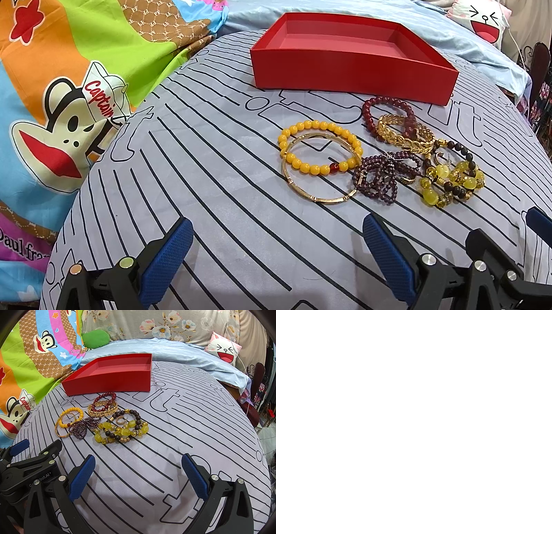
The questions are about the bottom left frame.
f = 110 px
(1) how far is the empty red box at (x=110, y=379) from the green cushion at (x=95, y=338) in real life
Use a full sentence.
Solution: The distance separating the green cushion at (x=95, y=338) and the empty red box at (x=110, y=379) is roughly 1086 mm.
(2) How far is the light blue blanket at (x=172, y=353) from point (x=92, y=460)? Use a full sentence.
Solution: The distance separating the light blue blanket at (x=172, y=353) and point (x=92, y=460) is roughly 603 mm.
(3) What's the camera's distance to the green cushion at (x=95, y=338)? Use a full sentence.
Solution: The distance between the lens and the green cushion at (x=95, y=338) is 787 mm.
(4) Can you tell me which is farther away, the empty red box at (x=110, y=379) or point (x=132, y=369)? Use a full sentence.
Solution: Of the empty red box at (x=110, y=379) and point (x=132, y=369), the one farther from the camera is point (x=132, y=369).
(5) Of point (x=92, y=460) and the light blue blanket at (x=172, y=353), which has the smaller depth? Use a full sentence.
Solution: Of point (x=92, y=460) and the light blue blanket at (x=172, y=353), the shallower in depth is point (x=92, y=460).
